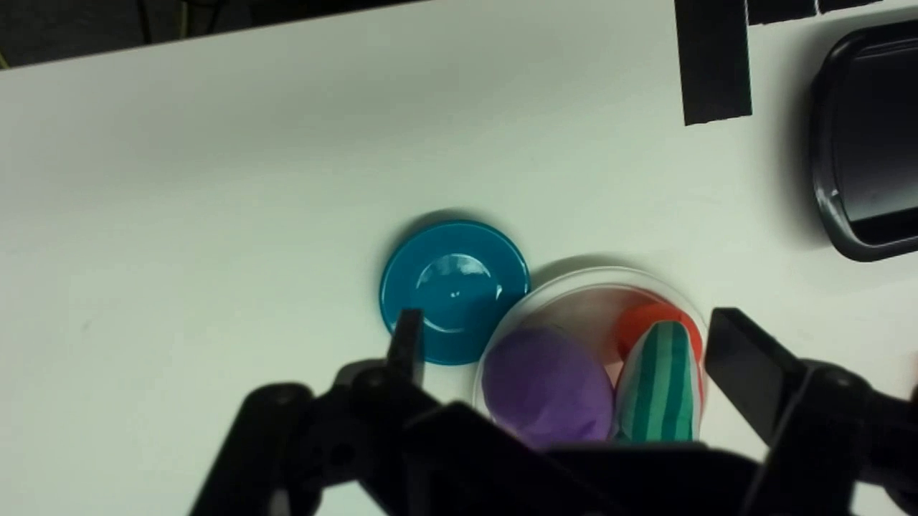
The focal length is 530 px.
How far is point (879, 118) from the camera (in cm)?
37.5
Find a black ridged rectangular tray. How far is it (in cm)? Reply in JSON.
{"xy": [824, 194], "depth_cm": 35.0}
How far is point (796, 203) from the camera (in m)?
0.382
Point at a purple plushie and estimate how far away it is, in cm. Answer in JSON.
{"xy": [544, 386], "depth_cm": 30.3}
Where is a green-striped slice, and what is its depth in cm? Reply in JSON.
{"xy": [659, 379], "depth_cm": 29.2}
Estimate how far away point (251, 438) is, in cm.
9.6
